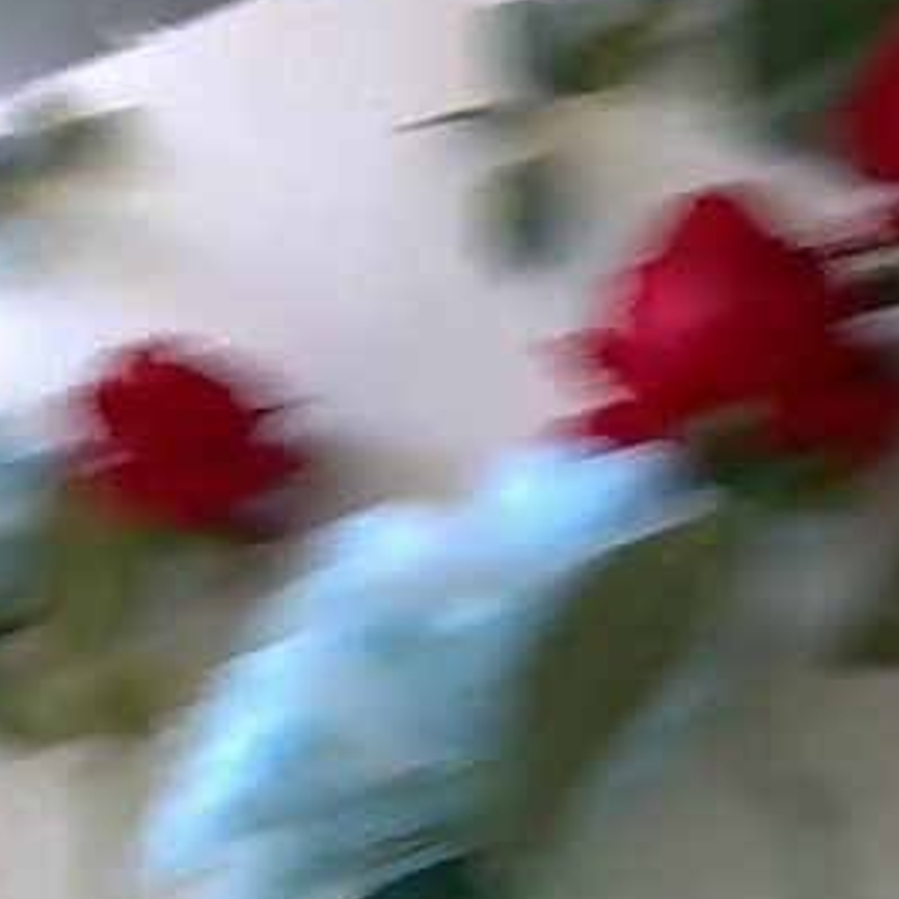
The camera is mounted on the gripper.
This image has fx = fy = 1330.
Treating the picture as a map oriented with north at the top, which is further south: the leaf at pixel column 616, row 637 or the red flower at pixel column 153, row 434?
the leaf
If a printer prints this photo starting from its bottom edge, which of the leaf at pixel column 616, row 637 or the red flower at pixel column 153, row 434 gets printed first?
the leaf
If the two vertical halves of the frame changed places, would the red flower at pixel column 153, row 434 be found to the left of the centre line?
no
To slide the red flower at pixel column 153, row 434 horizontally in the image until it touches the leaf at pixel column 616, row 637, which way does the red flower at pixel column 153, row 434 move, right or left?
right
